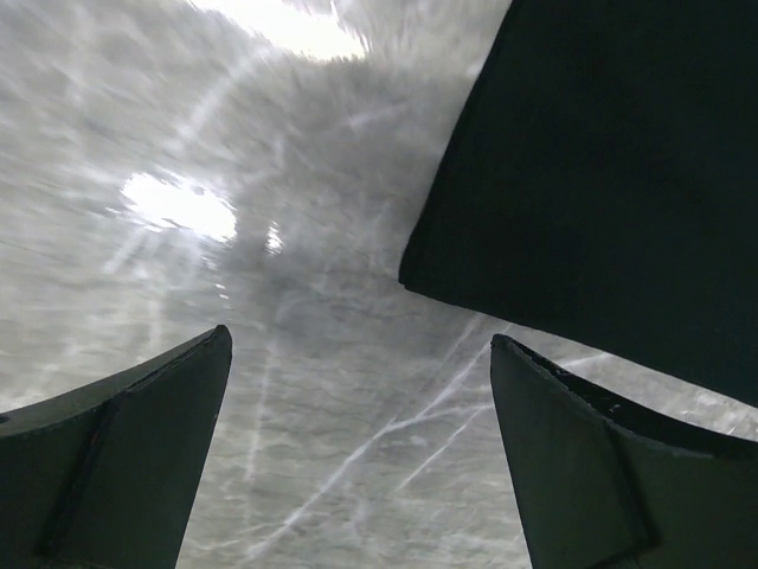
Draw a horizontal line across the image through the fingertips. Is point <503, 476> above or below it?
below
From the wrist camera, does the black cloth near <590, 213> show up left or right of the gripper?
right
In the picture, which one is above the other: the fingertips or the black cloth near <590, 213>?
the black cloth near <590, 213>
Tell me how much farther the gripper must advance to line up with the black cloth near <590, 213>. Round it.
5cm
